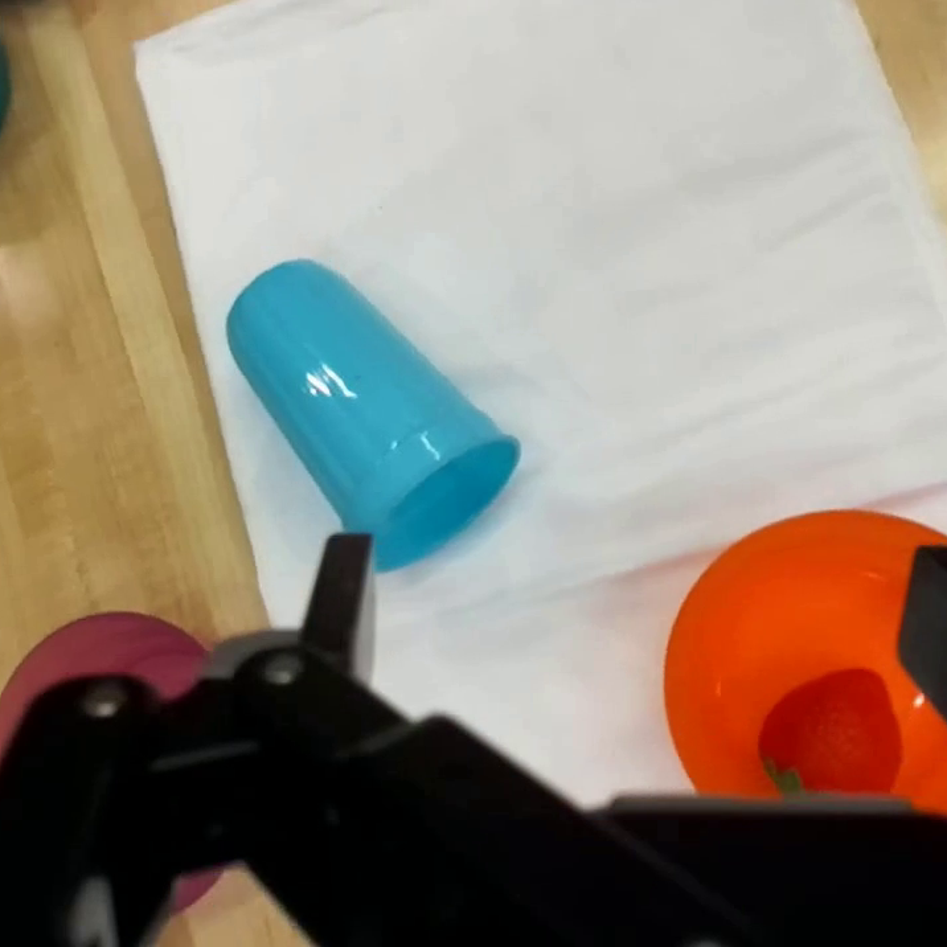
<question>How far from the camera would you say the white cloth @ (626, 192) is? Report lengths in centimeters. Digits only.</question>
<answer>40.8</answer>
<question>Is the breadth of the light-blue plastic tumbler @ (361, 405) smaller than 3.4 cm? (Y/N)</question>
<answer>N</answer>
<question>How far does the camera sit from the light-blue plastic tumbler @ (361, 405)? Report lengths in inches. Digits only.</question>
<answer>14.1</answer>
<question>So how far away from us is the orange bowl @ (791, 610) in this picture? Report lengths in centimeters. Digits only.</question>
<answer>34.5</answer>
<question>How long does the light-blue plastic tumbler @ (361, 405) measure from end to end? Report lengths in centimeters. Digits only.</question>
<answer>13.2</answer>
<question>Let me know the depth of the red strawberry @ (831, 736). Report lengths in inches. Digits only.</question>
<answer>13.4</answer>
